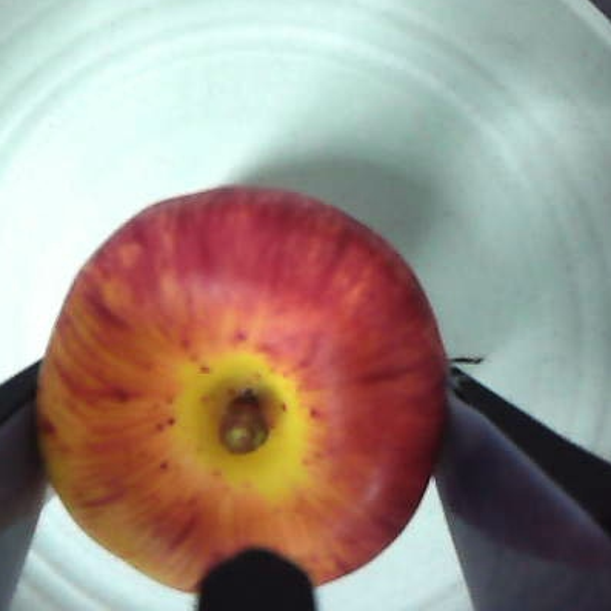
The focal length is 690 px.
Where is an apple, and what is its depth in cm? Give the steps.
Pixel: (242, 376)
Opposite edges: (36, 397), (445, 377)
Apparent size = sqrt((445 - 36)**2 + (397 - 377)**2) = 409 px
Actual size ~ 6.2 cm
Distance from the camera = focal length * actual size / apparent size = 690 * 6.2 / 409 = 10.5 cm
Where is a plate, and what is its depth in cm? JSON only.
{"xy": [334, 40], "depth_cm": 15.8}
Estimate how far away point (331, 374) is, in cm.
9.7
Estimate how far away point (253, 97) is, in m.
0.165
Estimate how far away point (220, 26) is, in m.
0.161
